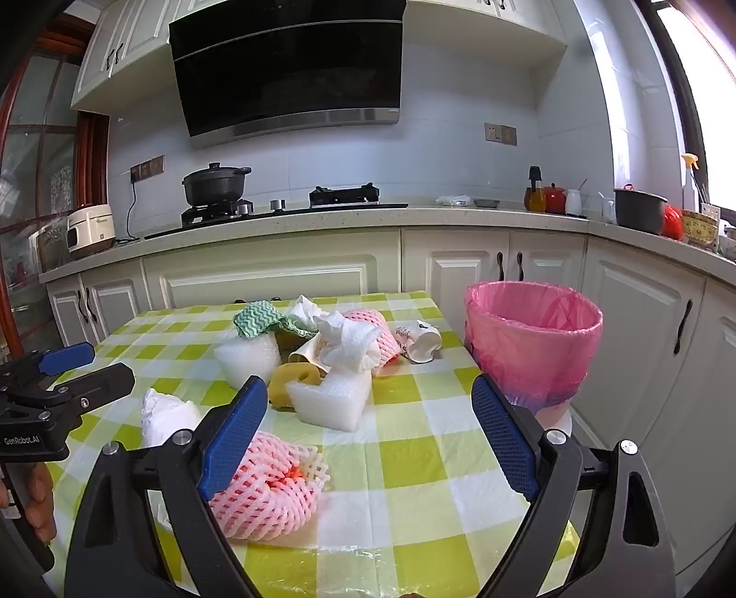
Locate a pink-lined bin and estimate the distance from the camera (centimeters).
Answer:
(534, 341), 30.5 centimeters

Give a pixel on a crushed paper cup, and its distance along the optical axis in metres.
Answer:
[421, 343], 0.381 metres

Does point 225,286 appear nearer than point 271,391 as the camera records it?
No

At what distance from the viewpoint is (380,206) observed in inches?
26.13

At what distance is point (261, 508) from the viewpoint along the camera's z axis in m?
0.14

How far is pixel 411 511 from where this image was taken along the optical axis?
0.18 m

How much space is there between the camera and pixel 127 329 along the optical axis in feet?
1.73

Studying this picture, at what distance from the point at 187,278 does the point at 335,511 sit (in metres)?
0.71

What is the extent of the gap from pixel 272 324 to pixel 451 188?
109.6 centimetres

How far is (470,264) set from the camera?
692mm

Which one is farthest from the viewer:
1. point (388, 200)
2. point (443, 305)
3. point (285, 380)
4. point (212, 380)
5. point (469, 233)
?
point (388, 200)

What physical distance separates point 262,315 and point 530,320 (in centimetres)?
48.5

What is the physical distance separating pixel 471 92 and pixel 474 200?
0.56 m

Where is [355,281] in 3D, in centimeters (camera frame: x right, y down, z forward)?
(-3.0, -4.4, 68.9)

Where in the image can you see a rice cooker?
(90, 230)

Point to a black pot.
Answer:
[214,184]

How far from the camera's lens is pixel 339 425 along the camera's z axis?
10.61 inches

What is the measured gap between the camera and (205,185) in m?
0.76

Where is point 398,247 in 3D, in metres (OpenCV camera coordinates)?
(0.073, -0.122, 0.668)

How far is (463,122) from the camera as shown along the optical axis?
105.9cm

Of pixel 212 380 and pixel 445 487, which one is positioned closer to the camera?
pixel 445 487
